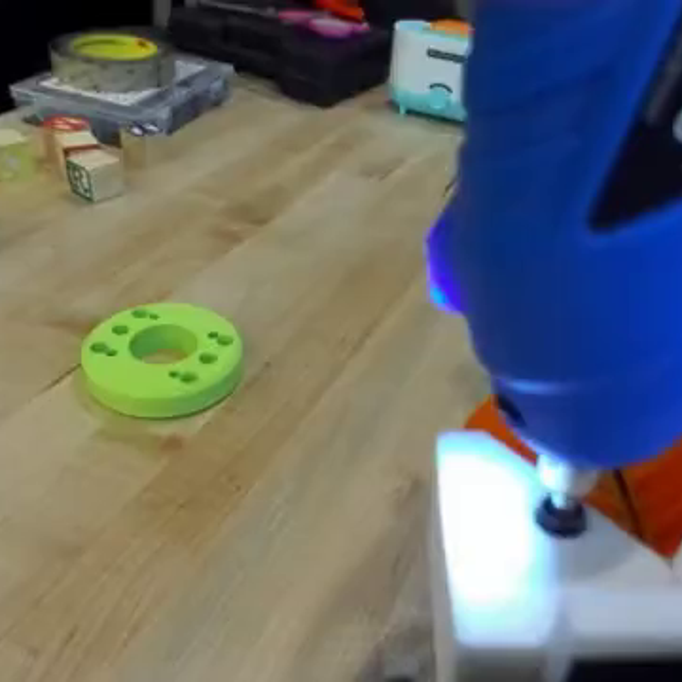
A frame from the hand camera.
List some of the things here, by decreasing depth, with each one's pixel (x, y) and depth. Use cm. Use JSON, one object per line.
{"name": "black case", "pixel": [309, 67], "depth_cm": 76.7}
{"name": "toy toaster", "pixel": [429, 59], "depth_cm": 76.3}
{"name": "clear plastic case", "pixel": [199, 86], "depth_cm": 71.2}
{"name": "roll of tape", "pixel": [105, 61], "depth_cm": 63.6}
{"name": "wooden block", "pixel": [143, 146], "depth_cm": 60.1}
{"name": "wooden block", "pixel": [52, 127], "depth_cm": 58.5}
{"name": "wooden block", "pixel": [67, 144], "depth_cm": 56.3}
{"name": "wooden block", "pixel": [95, 175], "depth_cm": 54.4}
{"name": "green plastic ring", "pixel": [156, 360], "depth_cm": 41.1}

